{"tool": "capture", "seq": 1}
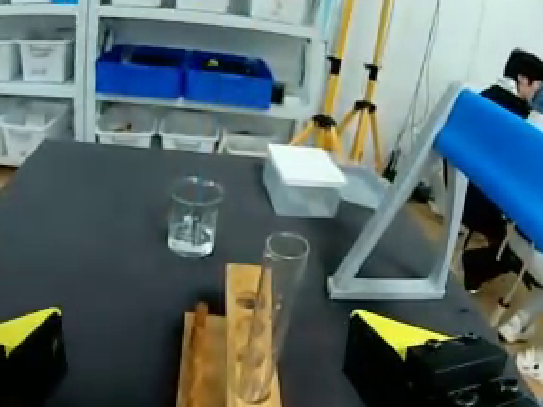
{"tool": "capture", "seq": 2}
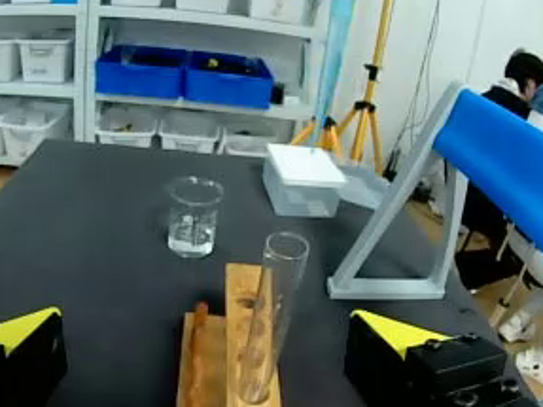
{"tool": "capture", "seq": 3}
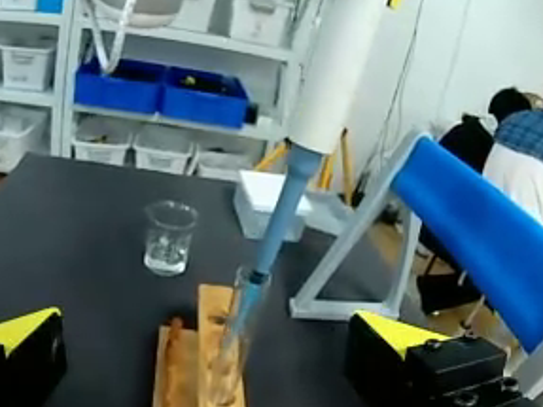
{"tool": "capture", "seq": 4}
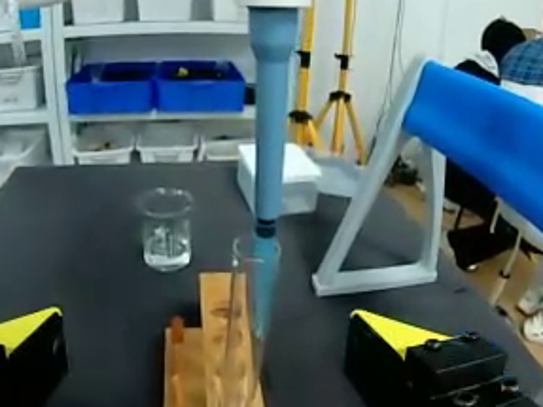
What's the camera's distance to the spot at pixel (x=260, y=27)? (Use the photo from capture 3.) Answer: The spot at pixel (x=260, y=27) sits about 5.8 feet away.
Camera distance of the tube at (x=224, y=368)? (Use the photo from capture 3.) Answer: I'd say 0.8 feet.
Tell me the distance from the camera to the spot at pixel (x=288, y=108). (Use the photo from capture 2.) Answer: Approximately 6.5 feet.
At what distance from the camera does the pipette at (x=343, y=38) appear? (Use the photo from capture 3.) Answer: Its depth is about 0.5 feet.
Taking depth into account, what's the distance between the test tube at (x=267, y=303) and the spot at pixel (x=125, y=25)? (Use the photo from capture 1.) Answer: Estimated: 7.7 feet.
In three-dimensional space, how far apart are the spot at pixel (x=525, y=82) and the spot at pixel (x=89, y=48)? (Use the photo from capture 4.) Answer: Best guess: 7.2 feet.
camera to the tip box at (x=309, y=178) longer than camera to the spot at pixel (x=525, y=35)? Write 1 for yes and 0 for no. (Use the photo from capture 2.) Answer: 0
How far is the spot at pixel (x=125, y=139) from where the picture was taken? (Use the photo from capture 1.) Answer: Somewhere near 6.3 feet.
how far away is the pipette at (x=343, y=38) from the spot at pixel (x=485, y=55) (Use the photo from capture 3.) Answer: Estimated: 10.3 feet.
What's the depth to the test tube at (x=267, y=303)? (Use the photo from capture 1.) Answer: Estimated at 0.6 feet.
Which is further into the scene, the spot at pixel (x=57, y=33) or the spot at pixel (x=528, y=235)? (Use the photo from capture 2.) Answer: The spot at pixel (x=57, y=33) is the more distant one.
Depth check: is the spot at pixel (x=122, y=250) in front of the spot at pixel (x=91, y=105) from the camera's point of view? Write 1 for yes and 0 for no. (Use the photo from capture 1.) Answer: 1
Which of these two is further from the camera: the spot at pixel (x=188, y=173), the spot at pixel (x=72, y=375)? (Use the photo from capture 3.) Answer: The farther one is the spot at pixel (x=188, y=173).
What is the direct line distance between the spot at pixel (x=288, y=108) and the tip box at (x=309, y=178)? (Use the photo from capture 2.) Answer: It's about 4.7 feet.
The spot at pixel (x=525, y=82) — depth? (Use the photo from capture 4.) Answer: The camera is 3.3 feet from the spot at pixel (x=525, y=82).
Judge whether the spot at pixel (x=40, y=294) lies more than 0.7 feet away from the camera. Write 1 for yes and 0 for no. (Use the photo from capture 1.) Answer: 1
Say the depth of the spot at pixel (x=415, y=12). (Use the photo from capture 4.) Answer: Looks like 7.8 feet.
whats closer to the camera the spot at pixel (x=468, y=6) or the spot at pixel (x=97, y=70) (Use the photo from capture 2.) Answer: Pretty sure it's the spot at pixel (x=97, y=70).
